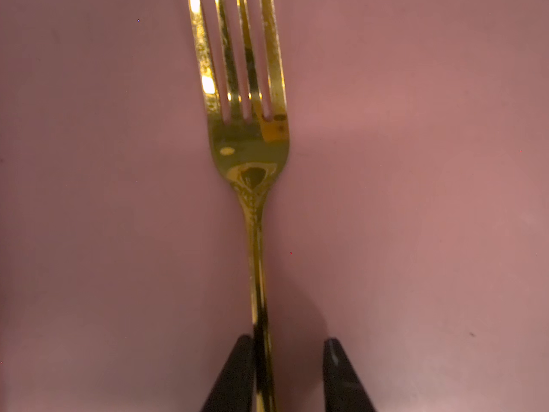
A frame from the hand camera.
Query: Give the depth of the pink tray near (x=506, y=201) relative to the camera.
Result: 9.2 centimeters
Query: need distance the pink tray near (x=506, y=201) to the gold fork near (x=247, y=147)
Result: 8.8 centimeters
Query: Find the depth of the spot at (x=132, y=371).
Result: 10.3 centimeters
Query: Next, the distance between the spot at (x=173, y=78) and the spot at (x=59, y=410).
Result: 11.1 centimeters
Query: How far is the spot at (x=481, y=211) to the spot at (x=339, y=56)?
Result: 6.8 centimeters
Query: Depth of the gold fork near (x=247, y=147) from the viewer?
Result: 9.3 centimeters
